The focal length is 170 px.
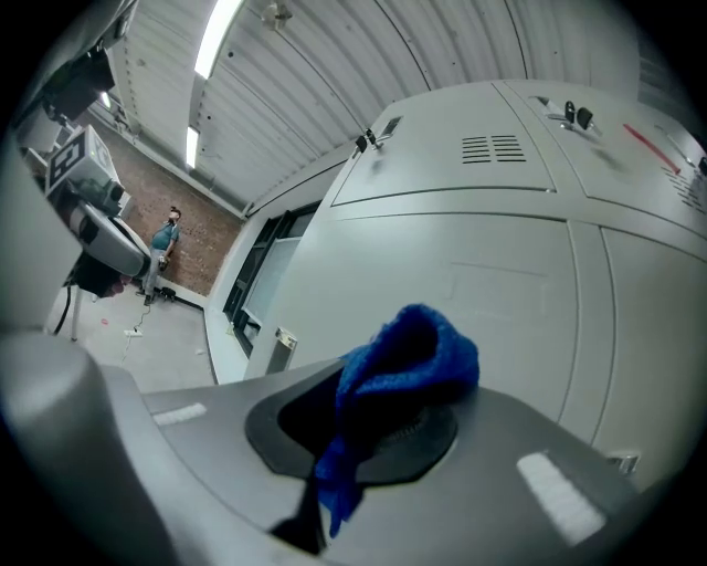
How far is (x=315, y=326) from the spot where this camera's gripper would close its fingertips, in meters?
0.05

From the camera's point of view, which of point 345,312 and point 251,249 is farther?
point 251,249

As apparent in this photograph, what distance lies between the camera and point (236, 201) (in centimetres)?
329.1

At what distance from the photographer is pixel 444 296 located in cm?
9.9

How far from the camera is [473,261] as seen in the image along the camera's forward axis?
9.7cm

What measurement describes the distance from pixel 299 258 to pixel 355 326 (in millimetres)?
131

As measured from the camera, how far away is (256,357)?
18.0 centimetres

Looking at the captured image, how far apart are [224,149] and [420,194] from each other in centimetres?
341.9

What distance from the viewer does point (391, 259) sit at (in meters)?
0.13

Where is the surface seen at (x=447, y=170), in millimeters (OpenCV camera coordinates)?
(91, -110, 138)

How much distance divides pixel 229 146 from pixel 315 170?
1.62m

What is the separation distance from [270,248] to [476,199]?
293.1 cm

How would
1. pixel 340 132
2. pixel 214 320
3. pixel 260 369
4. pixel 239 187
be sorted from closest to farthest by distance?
pixel 260 369 → pixel 340 132 → pixel 214 320 → pixel 239 187

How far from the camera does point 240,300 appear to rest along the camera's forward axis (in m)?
2.26

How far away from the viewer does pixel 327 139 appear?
152.8 centimetres

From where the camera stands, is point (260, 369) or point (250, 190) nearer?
point (260, 369)

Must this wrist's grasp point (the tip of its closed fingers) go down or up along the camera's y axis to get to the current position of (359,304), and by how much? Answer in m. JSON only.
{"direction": "up", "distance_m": 0.033}

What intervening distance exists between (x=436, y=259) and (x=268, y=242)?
2.92 metres

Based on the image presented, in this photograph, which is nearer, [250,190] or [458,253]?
[458,253]

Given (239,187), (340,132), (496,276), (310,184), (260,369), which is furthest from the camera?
(239,187)

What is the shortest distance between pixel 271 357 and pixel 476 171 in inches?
11.16

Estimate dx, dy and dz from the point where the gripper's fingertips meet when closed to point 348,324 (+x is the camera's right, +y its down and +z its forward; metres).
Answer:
(0.000, -0.017, 0.024)

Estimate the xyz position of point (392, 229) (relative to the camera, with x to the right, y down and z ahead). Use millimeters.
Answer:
(32, -46, 146)

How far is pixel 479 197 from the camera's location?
0.11 metres

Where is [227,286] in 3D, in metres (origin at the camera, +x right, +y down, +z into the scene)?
(-2.472, 0.135, 2.700)

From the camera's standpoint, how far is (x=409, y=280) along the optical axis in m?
0.12

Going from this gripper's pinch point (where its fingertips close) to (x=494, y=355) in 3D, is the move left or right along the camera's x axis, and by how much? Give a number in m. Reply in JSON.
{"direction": "right", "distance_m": 0.081}
